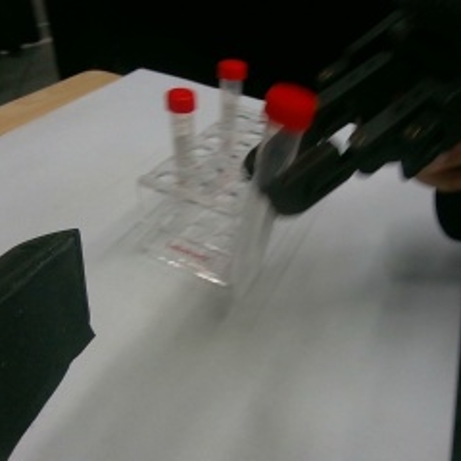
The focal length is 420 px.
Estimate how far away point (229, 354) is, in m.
0.278
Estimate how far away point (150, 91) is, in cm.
59.1
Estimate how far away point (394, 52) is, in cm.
20.6
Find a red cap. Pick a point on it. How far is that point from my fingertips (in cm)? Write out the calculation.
Where the fingertips would meet: pixel (285, 258), depth ≈ 11.4 cm
Red cap: pixel (291, 100), depth ≈ 16.9 cm
Forward = object depth - fingertip depth = 16.9 - 11.4 = 5.5 cm
Right of the fingertips ≈ 0.7 cm
Down from the fingertips ≈ -6.0 cm
Total distance = √(forward² + right² + down²) = √(5.5² + 0.7² + (-6.0)²) = 8.2 cm
